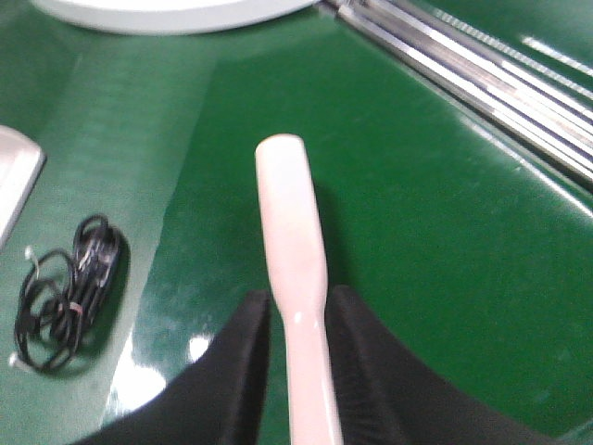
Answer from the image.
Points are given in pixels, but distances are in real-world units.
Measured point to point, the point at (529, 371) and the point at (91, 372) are 29.4 centimeters apart.
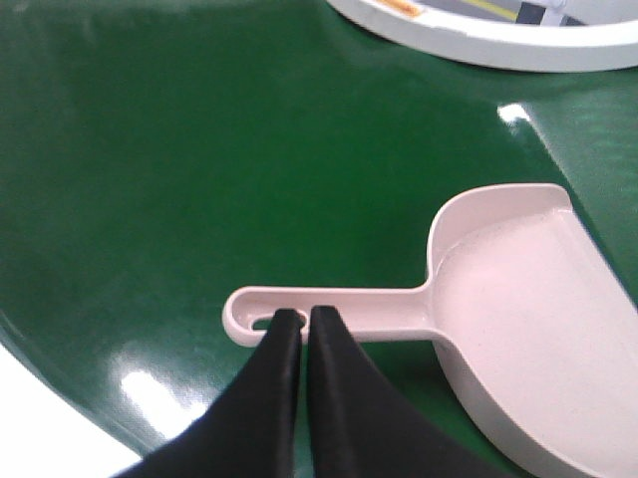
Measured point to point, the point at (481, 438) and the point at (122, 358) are 23.8 centimeters apart.
